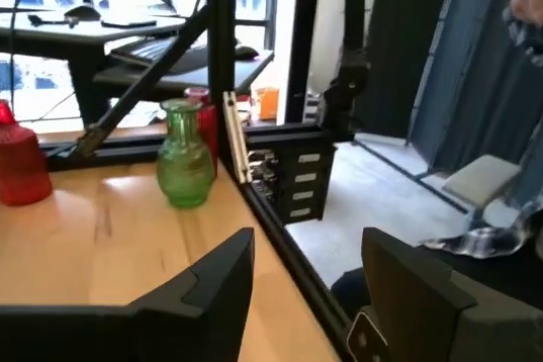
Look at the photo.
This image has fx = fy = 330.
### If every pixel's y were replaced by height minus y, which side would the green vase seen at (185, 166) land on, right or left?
left

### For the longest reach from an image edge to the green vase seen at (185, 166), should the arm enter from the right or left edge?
right

